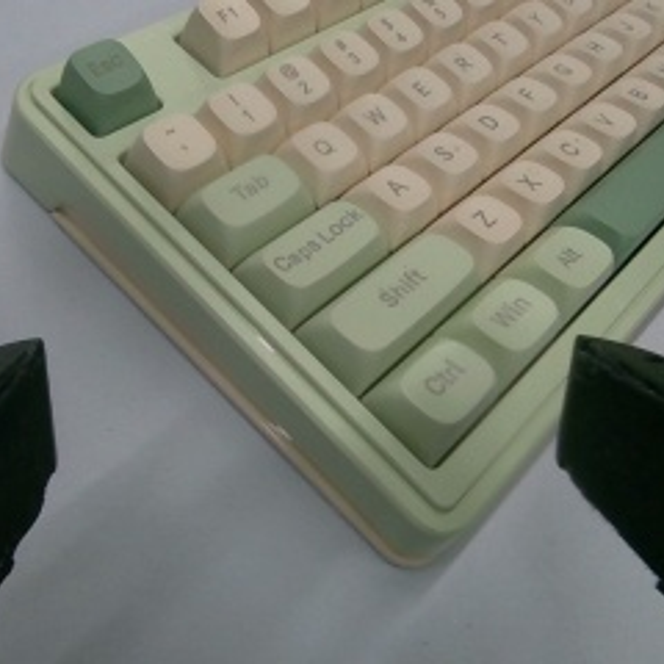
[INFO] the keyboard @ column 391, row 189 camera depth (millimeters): 137
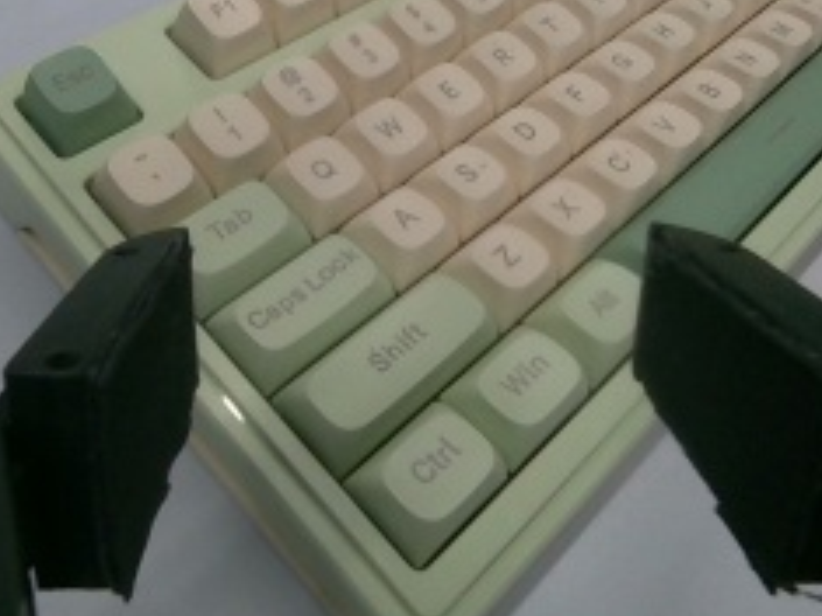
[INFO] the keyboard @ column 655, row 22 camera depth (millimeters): 194
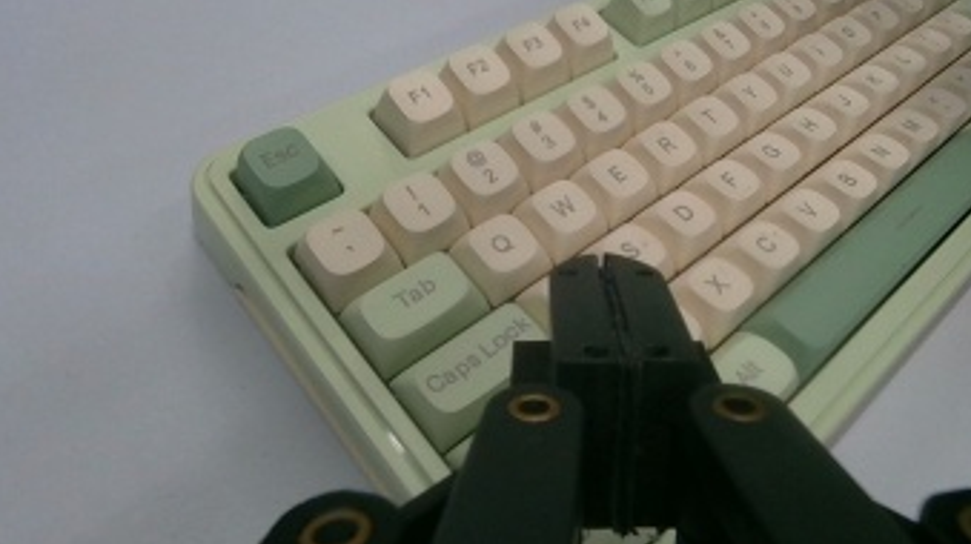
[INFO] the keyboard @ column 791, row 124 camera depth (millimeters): 179
